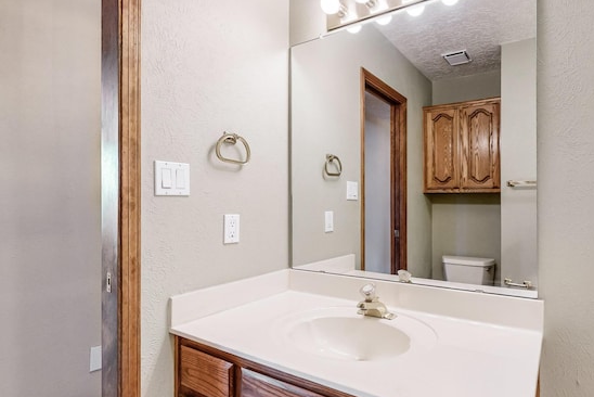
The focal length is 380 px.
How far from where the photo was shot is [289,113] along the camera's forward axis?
1601 millimetres

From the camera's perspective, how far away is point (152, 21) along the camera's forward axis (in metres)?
1.07

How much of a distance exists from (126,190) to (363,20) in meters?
1.06

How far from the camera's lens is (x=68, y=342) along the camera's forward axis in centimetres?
189

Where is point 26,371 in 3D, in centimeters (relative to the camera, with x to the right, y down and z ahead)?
(-130, 83, 173)

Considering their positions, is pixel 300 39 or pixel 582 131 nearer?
pixel 582 131

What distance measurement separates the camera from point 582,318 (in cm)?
104

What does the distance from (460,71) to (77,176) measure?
6.13 feet

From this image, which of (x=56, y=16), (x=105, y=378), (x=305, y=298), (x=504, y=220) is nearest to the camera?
(x=105, y=378)

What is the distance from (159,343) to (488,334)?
94 centimetres

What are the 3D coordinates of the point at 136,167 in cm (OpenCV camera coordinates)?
(-44, -8, 101)

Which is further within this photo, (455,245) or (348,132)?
(348,132)

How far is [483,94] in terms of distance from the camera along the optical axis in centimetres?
125

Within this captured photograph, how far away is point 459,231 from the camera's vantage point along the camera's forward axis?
131 centimetres

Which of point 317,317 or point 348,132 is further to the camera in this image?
point 348,132

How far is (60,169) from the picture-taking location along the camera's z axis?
188 centimetres

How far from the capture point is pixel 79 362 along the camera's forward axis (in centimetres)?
194

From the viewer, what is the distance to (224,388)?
97 cm

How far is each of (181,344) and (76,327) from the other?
1194mm

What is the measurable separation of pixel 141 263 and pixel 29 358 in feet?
4.17

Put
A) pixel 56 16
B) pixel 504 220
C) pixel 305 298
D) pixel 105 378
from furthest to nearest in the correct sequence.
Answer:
1. pixel 56 16
2. pixel 305 298
3. pixel 504 220
4. pixel 105 378

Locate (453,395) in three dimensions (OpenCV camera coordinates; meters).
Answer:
(0.30, 0.37, 0.72)

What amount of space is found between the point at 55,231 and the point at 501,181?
1996mm
